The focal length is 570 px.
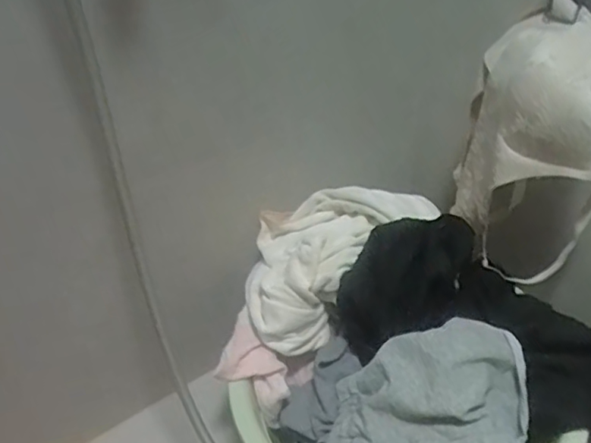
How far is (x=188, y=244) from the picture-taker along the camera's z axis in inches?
34.61

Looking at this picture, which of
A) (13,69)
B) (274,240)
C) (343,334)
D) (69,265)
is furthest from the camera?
(274,240)

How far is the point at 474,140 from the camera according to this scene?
31.42 inches

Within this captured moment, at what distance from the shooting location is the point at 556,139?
2.205 feet

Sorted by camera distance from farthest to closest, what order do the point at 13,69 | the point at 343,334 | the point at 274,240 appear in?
the point at 274,240
the point at 343,334
the point at 13,69

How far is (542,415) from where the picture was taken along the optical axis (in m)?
0.713

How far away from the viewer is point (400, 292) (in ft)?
2.398

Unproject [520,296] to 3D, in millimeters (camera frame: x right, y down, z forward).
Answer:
(332, 111, 822)

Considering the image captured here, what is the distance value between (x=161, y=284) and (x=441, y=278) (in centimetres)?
42.8

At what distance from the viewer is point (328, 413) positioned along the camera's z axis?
28.00 inches

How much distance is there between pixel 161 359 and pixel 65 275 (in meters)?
0.204

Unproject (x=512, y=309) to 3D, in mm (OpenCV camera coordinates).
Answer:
(311, 126, 798)

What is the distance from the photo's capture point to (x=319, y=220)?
86.8 cm

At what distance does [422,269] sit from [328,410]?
0.218 metres

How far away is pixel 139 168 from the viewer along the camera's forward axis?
745 millimetres

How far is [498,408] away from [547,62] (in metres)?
0.412

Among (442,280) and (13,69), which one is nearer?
(13,69)

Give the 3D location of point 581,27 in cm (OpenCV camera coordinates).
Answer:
(33.6, -22.7, 66.3)

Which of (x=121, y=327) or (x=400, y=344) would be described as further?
(x=121, y=327)

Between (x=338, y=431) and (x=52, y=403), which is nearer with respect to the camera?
(x=338, y=431)

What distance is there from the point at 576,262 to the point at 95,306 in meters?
0.690

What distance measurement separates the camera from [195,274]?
90.7 centimetres

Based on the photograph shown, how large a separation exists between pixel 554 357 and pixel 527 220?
0.201 metres
